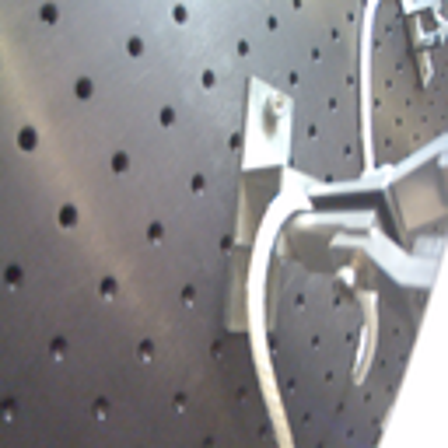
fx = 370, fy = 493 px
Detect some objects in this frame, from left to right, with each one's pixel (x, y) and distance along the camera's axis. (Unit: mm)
- metal mounting bracket: [264, 173]; 151 mm
- metal mounting bracket: [418, 29]; 283 mm

